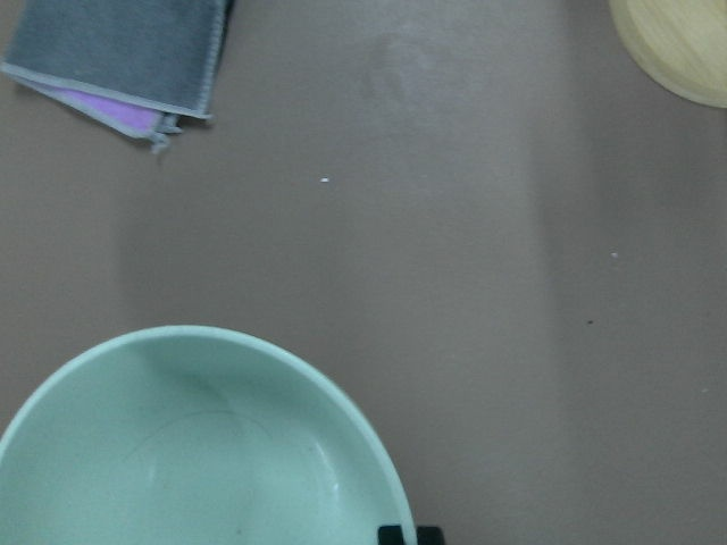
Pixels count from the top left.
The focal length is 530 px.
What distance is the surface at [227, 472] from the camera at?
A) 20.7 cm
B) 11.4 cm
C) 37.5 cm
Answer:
A
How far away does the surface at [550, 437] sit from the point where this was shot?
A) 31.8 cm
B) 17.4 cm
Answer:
A
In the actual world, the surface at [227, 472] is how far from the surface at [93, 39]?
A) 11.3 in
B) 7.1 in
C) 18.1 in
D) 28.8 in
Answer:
A
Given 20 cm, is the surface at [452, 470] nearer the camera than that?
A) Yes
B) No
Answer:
B
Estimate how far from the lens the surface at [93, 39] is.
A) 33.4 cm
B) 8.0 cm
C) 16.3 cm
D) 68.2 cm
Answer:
A
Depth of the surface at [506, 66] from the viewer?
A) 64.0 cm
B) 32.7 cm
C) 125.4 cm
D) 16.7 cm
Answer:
B
